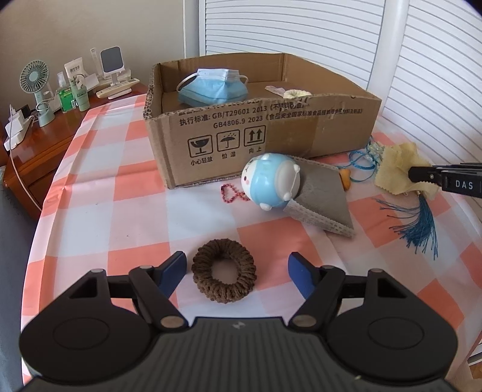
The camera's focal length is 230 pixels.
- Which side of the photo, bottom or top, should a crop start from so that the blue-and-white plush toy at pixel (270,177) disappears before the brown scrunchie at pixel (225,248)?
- top
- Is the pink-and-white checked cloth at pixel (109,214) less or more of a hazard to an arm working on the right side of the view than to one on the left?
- less
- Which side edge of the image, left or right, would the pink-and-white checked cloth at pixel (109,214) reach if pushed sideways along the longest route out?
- right
